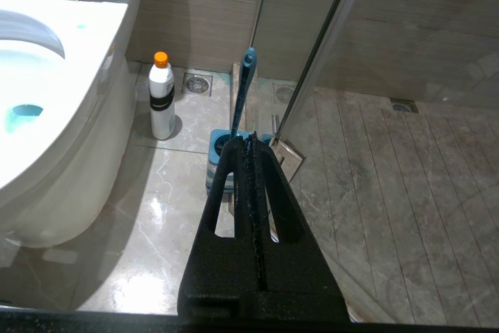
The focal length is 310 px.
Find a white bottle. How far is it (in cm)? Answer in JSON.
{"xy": [161, 73], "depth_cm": 66.2}
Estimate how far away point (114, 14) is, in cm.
51.1
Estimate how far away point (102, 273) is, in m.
0.633
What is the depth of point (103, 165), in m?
0.674
